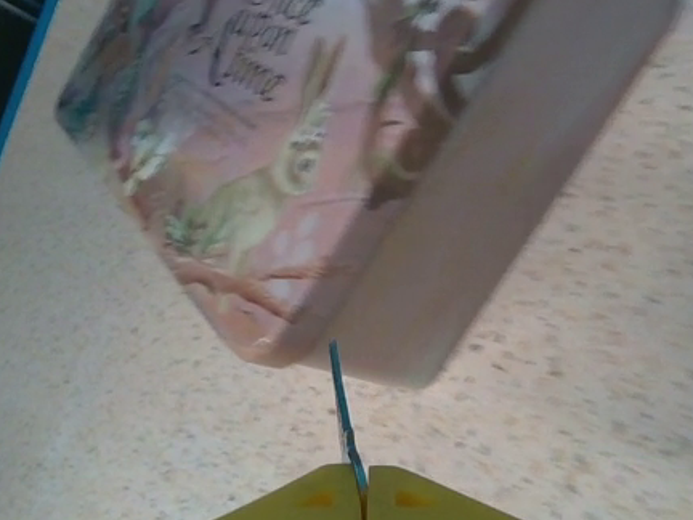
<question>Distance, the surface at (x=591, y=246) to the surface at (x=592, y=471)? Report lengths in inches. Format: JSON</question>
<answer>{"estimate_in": 2.9}</answer>
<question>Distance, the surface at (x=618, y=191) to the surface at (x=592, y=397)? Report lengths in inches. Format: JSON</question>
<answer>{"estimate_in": 2.7}</answer>
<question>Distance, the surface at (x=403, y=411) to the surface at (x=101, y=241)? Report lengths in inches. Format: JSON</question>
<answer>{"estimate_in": 11.8}</answer>
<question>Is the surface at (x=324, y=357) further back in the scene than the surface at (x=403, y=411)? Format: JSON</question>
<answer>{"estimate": false}</answer>
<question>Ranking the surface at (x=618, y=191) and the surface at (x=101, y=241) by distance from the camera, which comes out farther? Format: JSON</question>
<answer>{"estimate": "surface at (x=101, y=241)"}</answer>
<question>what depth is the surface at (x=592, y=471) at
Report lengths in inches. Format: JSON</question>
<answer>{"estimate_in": 7.5}</answer>
